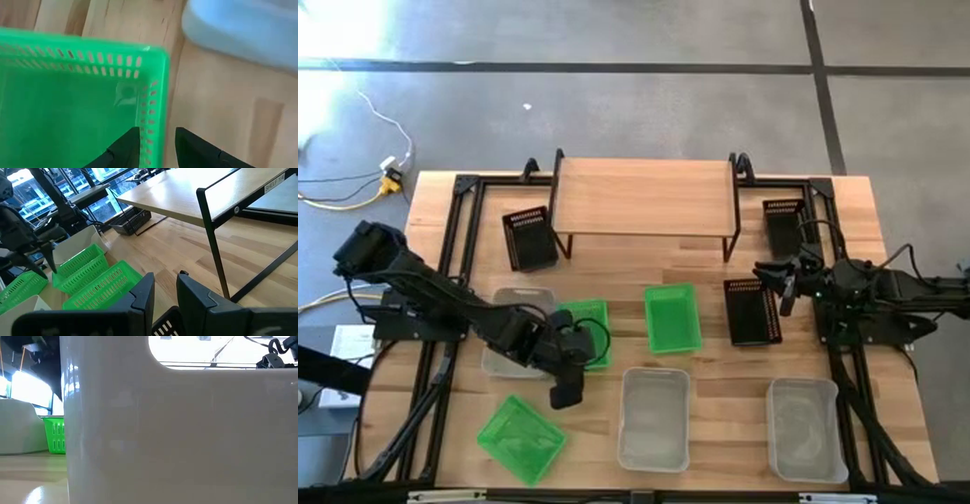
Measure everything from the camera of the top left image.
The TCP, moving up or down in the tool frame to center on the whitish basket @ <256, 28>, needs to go 6.4 centimetres up.
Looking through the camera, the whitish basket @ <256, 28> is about 18.9 centimetres away.
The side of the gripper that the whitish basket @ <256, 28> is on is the right.
